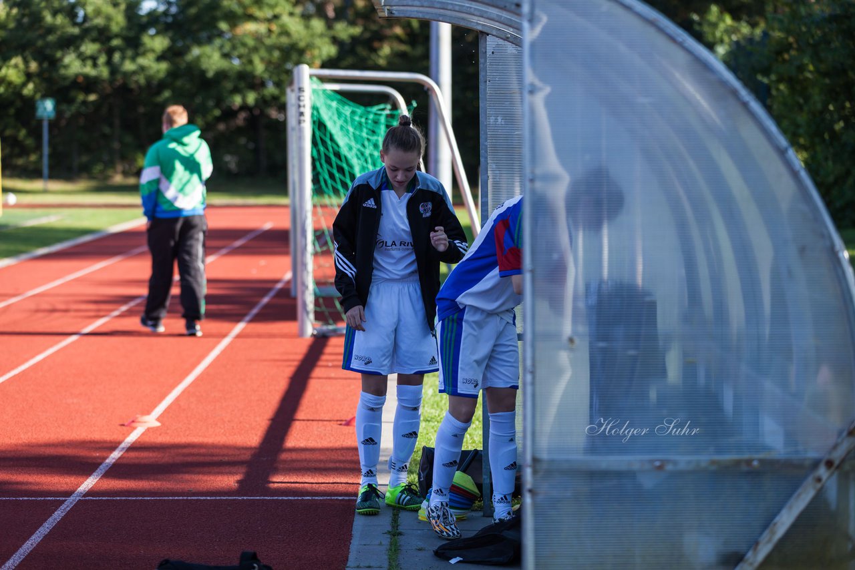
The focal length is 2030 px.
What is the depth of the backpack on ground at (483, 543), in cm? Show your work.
Edge pixels: (433, 554), (521, 514)
Physical size ≈ 38.7 cm
Size in pixels = √((521 − 433)² + (554 − 514)²) = 97 px
Depth = focal length × physical size ÷ size in pixels = 2030 × 38.7 ÷ 97 = 809.9 cm
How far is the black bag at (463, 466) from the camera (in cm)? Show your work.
Edge pixels: (417, 472), (482, 472)
Physical size ≈ 31.4 cm
Size in pixels = 482 − 417 = 65 px
Depth = focal length × physical size ÷ size in pixels = 2030 × 31.4 ÷ 65 = 980.6 cm
